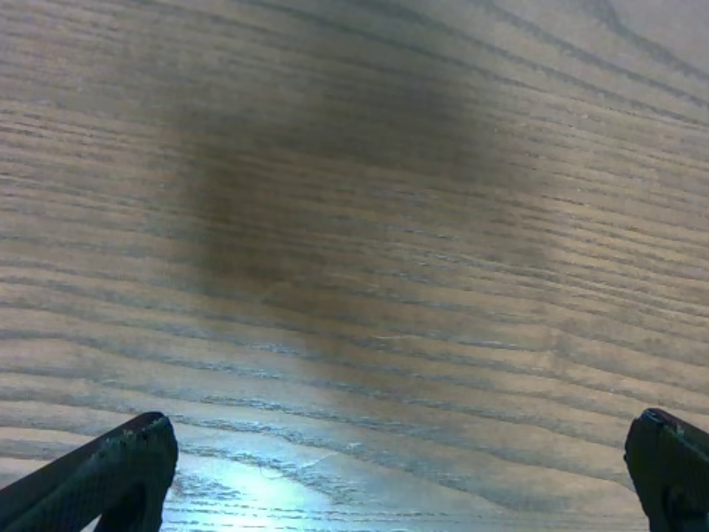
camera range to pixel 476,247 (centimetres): 21.0
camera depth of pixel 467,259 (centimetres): 20.9
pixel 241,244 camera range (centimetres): 20.1
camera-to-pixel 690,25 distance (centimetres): 23.0
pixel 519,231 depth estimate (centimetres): 21.3
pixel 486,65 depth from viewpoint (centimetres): 21.8
